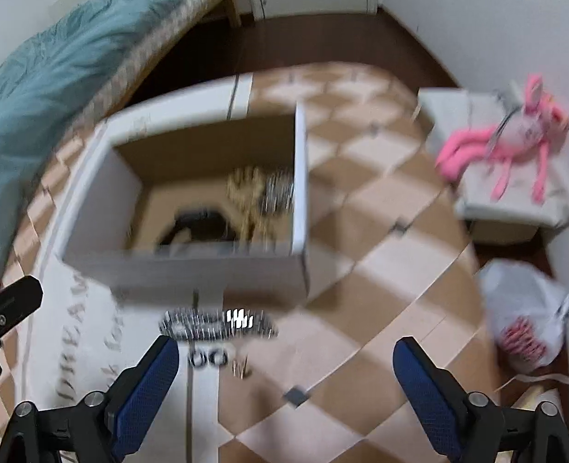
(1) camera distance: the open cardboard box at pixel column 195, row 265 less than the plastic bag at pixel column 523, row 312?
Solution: yes
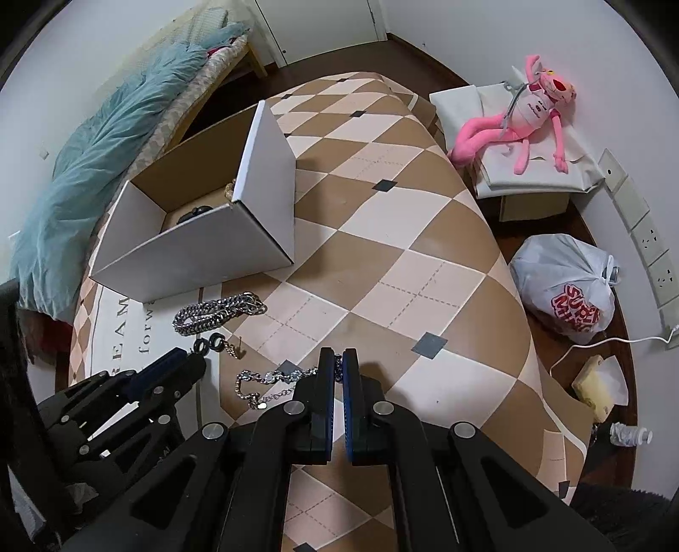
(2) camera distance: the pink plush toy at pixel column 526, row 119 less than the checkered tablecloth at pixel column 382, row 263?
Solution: no
